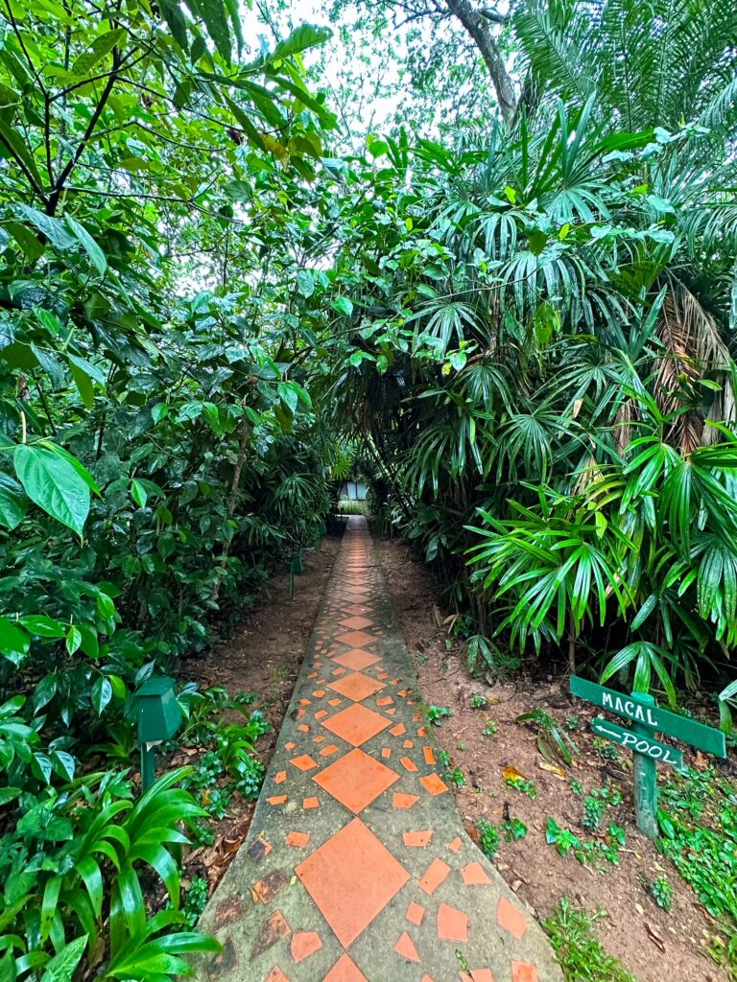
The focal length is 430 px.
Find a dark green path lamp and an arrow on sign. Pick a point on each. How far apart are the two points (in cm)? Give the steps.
Dark green path lamp: pixel (155, 722), depth ~ 122.3 cm
Arrow on sign: pixel (638, 742), depth ~ 130.4 cm
Gap in the image plane ~ 141.6 cm
Depth gap = 130.4 - 122.3 = 8.1 cm
Straight-line distance = sqrt(gap in the image plane**2 + depth gap**2) = sqrt(141.6**2 + 8.1**2) = 141.8 cm
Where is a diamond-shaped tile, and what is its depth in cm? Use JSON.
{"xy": [352, 878], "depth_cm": 122.0}
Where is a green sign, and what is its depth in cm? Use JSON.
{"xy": [652, 717], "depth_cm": 124.9}
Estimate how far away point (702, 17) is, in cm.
181.1
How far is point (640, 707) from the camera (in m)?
1.271
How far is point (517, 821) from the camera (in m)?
1.407
